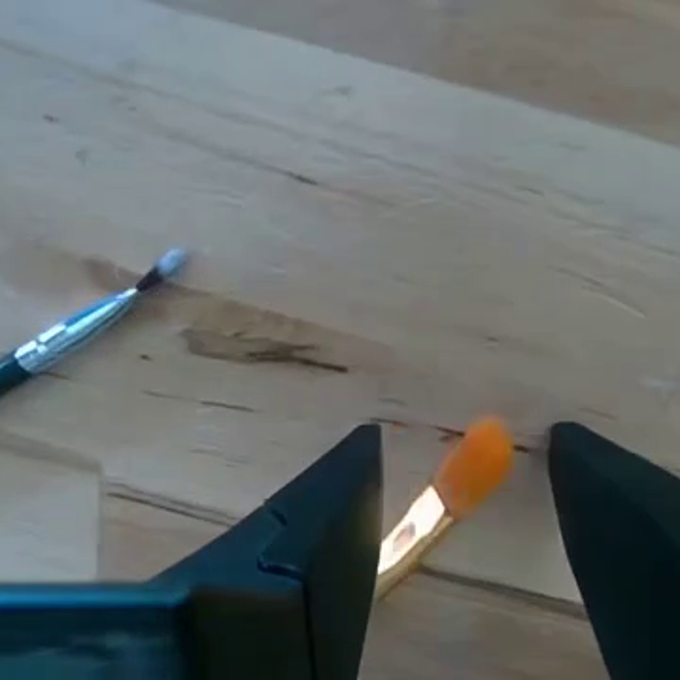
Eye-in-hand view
**Question:** Which side edge of the image does the paintbrush located at <70, 333> manage to be nearer to than the orange-tipped brush located at <473, 471>, left or right?
**Answer:** left

**Question:** If only the left half of the picture were kept, would the orange-tipped brush located at <473, 471> be cropped out?
**Answer:** yes

**Question:** Suppose the image is a map with north at the top. Is the orange-tipped brush located at <473, 471> north of the paintbrush located at <70, 333>?
**Answer:** no

**Question:** Suppose two copies of the paintbrush located at <70, 333> slid sideways at the same speed in opposite directions. Which way, right or left, is the one that exits the photo last going?
**Answer:** right

